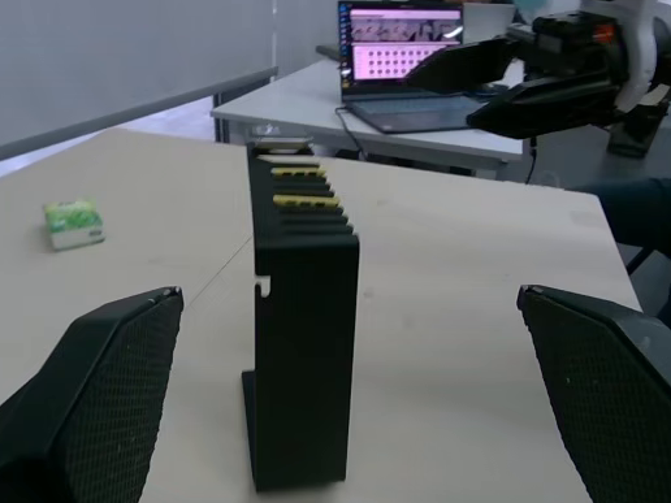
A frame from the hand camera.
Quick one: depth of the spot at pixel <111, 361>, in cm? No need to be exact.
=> 7cm or so.
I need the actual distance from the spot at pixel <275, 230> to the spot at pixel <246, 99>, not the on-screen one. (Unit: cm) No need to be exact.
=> ~109cm
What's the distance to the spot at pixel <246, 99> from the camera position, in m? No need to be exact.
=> The spot at pixel <246, 99> sits about 1.24m away.
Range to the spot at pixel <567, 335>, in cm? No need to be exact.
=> 9cm from the camera.
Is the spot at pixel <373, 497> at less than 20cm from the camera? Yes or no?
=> no
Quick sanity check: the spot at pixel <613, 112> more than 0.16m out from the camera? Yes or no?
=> yes
